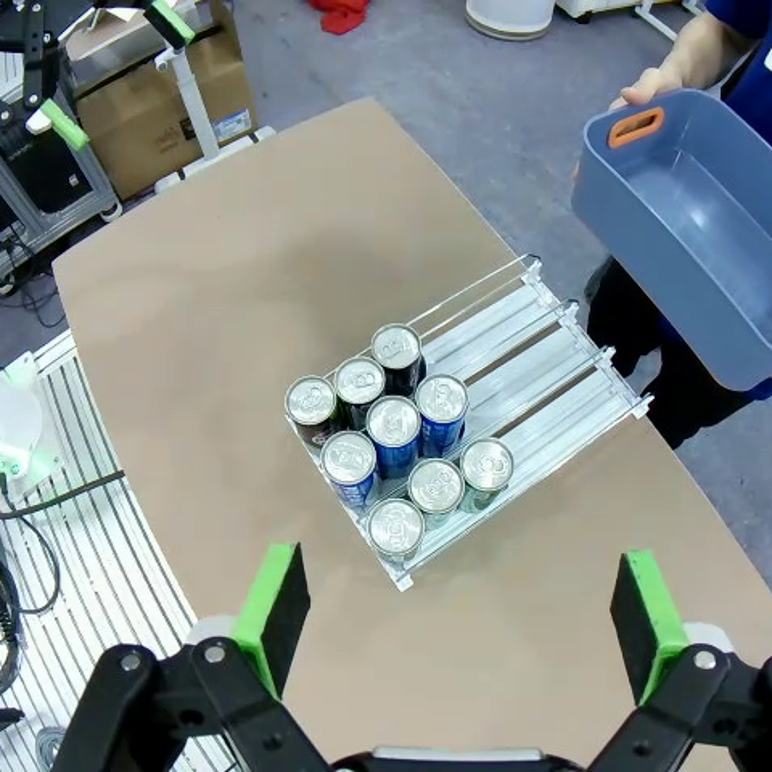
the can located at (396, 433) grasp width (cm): 4.5
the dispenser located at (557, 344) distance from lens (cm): 73.7
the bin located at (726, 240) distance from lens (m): 0.550
